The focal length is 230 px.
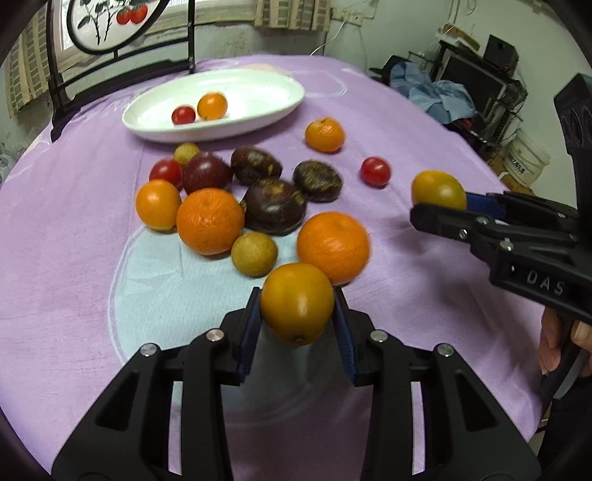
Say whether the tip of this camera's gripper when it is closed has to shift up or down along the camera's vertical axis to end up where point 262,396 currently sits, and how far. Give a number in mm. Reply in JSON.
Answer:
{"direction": "down", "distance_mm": 50}

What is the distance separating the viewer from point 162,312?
116 mm

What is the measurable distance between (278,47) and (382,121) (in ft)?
3.082

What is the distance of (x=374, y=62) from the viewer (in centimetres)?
100.8

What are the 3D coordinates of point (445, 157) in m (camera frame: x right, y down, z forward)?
(0.218, -0.113, 0.265)

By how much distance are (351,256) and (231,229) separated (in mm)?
71

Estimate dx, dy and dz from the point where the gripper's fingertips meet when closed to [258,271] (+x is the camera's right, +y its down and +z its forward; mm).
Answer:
(-21, -13, 0)

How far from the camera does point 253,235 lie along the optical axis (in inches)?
5.23

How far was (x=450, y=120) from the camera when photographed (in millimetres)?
691

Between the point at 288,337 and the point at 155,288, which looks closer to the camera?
the point at 288,337

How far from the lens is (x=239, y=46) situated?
2.510ft

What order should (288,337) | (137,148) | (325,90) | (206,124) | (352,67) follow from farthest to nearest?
(352,67), (325,90), (137,148), (206,124), (288,337)

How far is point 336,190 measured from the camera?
0.584ft

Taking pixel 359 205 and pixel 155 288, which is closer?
pixel 155 288

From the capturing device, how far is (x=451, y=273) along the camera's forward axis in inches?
6.05

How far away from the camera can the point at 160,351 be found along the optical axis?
0.063 metres

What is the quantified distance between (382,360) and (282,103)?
0.323 meters

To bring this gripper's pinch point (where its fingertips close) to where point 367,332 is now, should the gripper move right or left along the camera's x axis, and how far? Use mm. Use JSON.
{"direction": "right", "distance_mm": 28}

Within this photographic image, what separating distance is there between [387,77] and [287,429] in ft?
4.219

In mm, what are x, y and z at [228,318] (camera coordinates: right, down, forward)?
(-29, 36, 90)

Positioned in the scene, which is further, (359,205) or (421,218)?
(359,205)

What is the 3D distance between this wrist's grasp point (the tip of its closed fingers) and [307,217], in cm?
6.4

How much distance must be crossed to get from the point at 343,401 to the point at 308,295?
0.222 ft

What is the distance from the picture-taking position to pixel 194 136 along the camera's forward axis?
0.622ft

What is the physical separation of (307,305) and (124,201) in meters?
0.179

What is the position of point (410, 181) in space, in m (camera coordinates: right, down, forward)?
(0.121, -0.056, 0.214)

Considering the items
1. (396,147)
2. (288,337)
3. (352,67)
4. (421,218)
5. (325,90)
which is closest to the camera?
(288,337)
